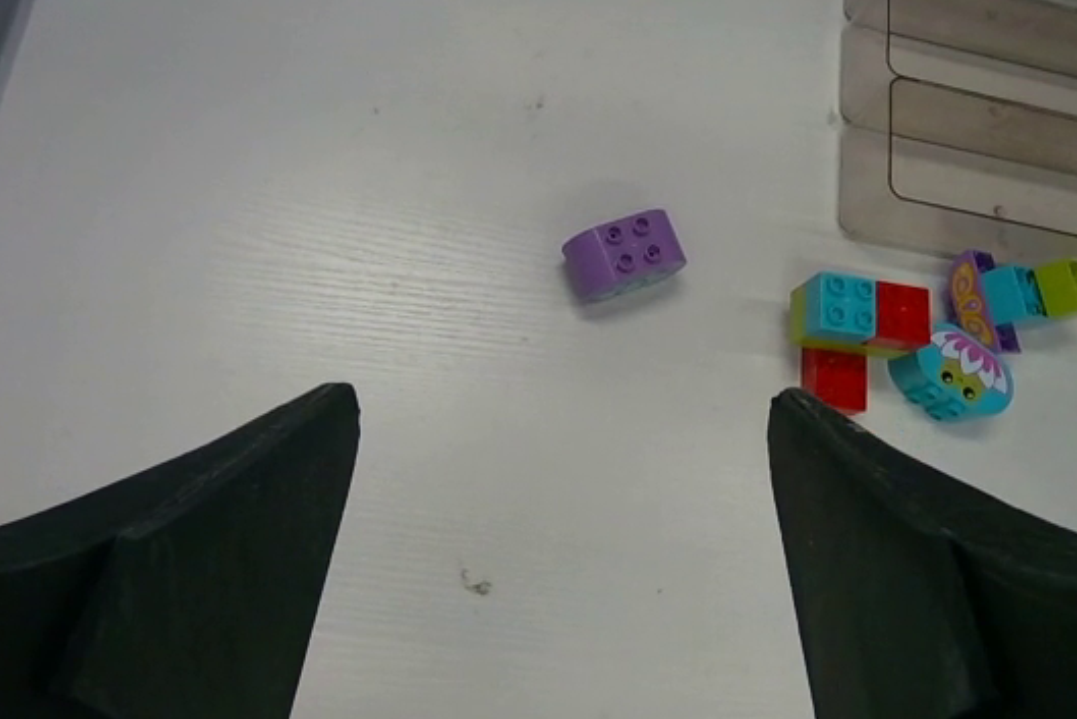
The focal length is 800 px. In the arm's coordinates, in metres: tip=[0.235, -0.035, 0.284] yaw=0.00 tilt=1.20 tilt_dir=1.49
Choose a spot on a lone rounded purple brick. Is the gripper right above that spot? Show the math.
Lone rounded purple brick: pixel (628, 253)
Where the gripper would land: (475, 504)
Offset right in the picture: about 0.071 m
Offset up in the picture: about 0.125 m
Picture right, in the arm's axes = (cos(yaw), sin(yaw)) = (cos(0.00), sin(0.00)) = (1.000, 0.000)
Picture up, in the arm's axes = (-sin(yaw), cos(yaw)) = (0.000, 1.000)
Move = offset right * picture right + offset up * picture up = 0.071 * (1.000, 0.000) + 0.125 * (0.000, 1.000) = (0.071, 0.125) m
Goal = tip + move = (0.235, -0.035) + (0.071, 0.125) = (0.306, 0.090) m
Length of the move = sqrt(0.071^2 + 0.125^2) = 0.144 m
Lined up (within 0.02 m)? 0.144 >= 0.02, so no
